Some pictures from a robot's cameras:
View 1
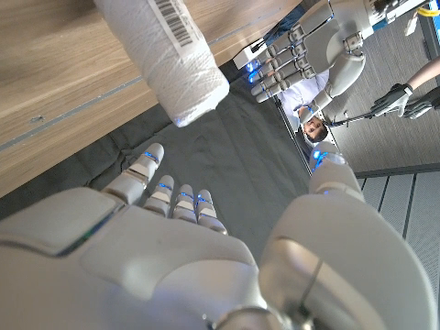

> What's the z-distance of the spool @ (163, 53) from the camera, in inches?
~4.9in.
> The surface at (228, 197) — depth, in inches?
~34.7in.
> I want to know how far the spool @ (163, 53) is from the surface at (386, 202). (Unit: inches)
~83.1in.
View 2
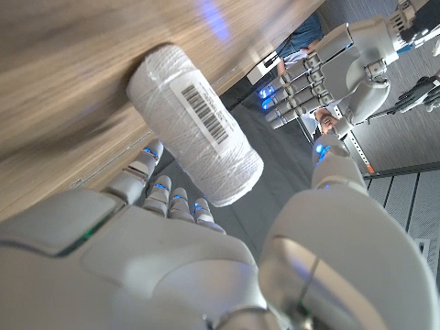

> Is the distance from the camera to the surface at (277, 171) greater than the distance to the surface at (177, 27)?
Yes.
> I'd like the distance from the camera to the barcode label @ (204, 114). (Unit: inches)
~5.0in.
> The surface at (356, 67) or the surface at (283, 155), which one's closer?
The surface at (356, 67).
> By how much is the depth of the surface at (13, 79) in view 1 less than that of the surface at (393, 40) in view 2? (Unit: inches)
4.3in.
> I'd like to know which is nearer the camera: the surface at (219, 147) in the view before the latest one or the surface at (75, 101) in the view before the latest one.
The surface at (75, 101) in the view before the latest one.
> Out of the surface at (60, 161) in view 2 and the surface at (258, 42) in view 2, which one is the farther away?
The surface at (258, 42) in view 2.
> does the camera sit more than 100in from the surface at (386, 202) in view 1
No.
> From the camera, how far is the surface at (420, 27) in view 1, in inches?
~48.1in.
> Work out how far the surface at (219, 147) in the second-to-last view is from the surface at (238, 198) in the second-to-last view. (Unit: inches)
~9.0in.
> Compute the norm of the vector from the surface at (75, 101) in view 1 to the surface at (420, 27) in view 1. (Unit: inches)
~72.4in.
